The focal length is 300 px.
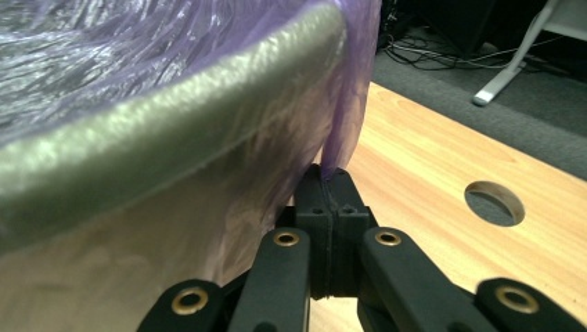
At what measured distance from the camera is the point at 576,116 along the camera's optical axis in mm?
1331

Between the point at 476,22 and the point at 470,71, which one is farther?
the point at 470,71

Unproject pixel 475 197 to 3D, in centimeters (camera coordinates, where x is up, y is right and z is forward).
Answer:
(-2.9, 17.2, 28.1)

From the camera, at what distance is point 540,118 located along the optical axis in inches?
52.38

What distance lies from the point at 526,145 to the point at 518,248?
1264 mm

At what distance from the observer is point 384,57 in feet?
5.516

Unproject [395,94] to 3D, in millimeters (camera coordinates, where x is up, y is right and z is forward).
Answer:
(89, 128, 376)

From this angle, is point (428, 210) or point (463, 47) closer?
point (428, 210)

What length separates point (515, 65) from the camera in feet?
4.870

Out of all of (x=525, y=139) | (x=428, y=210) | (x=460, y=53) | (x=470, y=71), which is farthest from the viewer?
(x=470, y=71)

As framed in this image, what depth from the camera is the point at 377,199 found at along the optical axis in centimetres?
27.0

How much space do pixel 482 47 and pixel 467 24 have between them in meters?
0.298

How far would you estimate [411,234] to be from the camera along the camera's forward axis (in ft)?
0.810

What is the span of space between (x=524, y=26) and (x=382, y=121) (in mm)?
1622

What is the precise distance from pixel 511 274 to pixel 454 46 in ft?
5.228

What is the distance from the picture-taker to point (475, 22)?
1.354 meters

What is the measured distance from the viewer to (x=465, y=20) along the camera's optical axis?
4.606ft
